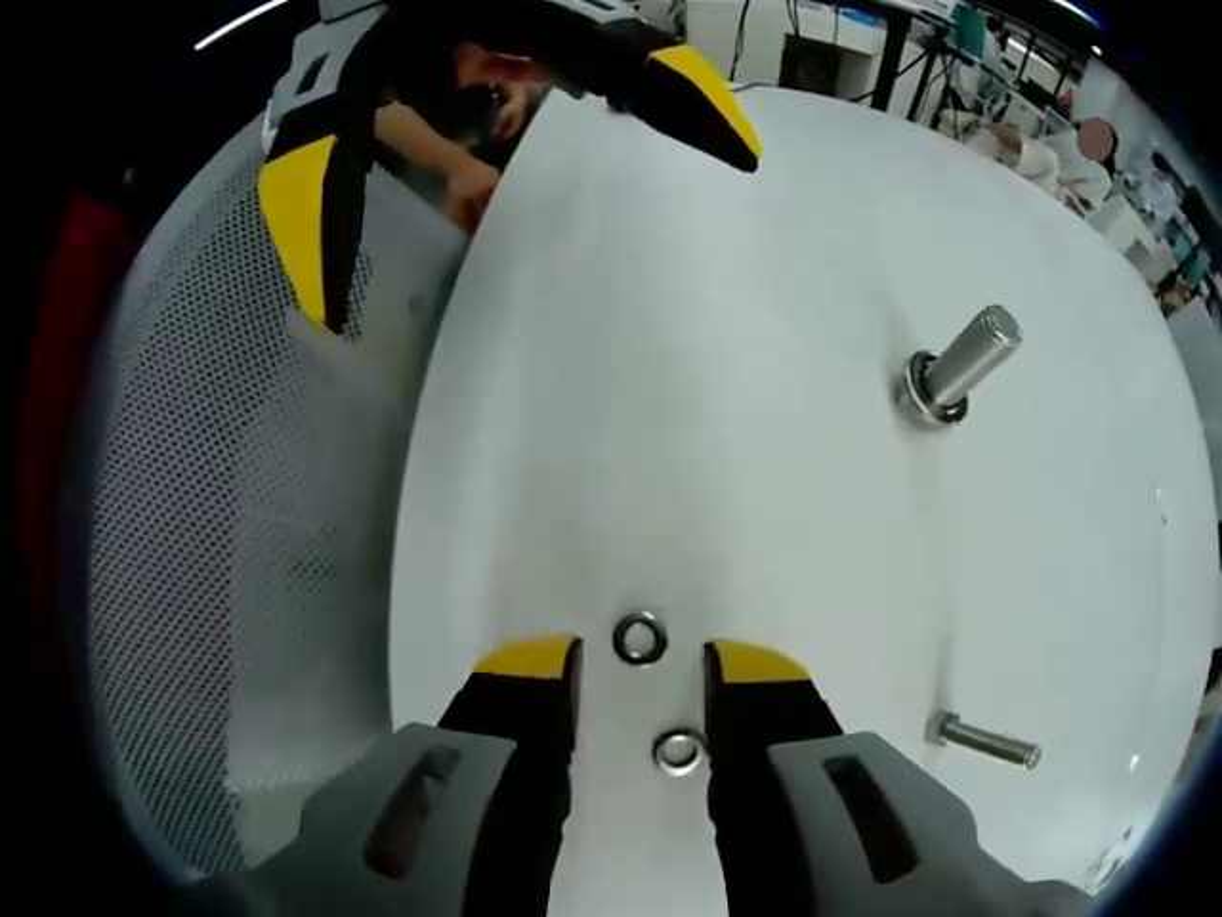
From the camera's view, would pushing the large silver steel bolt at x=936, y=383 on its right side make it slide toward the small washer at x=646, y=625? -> yes
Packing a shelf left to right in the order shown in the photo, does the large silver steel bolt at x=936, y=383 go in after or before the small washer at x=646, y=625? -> after
